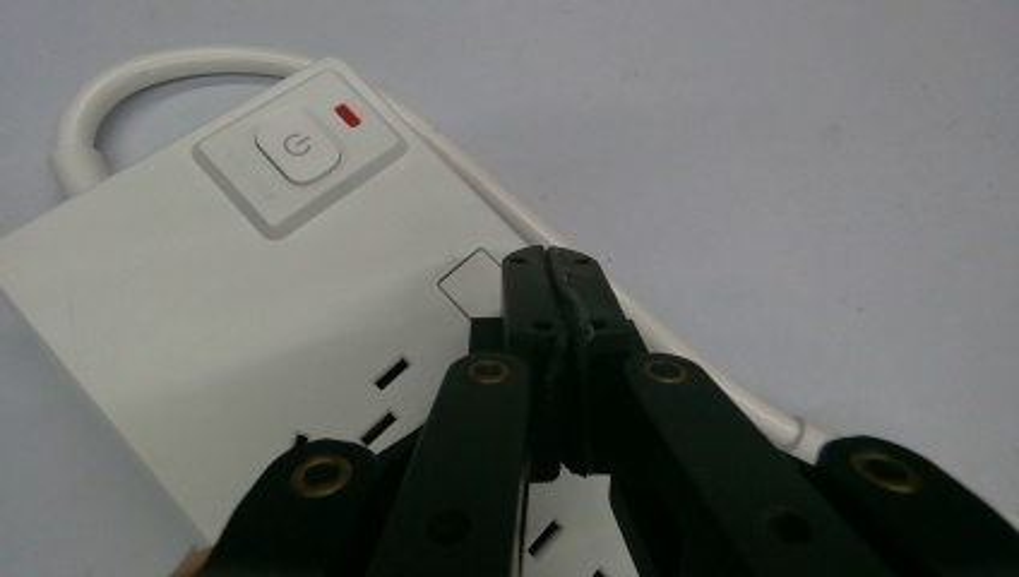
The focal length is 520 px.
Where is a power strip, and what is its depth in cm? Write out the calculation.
Position in the image: (248, 289)
Opposite edges: (94, 400), (466, 185)
Size in pixels = sqrt((466 - 94)^2 + (400 - 185)^2) = 430 px
True size ≈ 8.5 cm
Depth = focal length * true size / size in pixels = 520 * 8.5 / 430 = 10.3 cm
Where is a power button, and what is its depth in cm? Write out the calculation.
Position in the image: (299, 150)
Opposite edges: (275, 165), (320, 128)
Size in pixels = sqrt((320 - 275)^2 + (165 - 128)^2) = 58 px
True size ≈ 1.3 cm
Depth = focal length * true size / size in pixels = 520 * 1.3 / 58 = 11.7 cm
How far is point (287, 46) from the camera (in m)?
0.16
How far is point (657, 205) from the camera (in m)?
0.16
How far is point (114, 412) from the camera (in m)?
0.10
